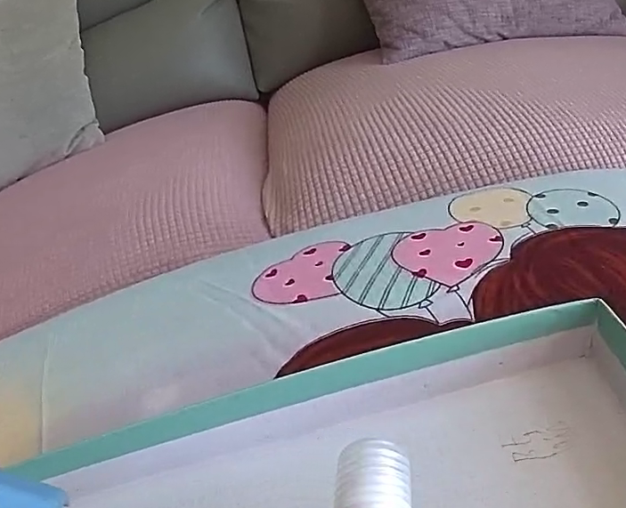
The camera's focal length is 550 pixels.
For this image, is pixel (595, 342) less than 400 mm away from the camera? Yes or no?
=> Yes
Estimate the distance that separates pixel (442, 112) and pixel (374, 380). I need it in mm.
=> Approximately 363 mm
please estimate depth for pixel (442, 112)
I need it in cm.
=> Approximately 50.4 cm
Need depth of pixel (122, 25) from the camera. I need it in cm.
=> Approximately 87.0 cm
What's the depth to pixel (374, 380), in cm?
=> Approximately 21.0 cm
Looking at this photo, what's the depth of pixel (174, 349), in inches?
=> Approximately 11.7 in
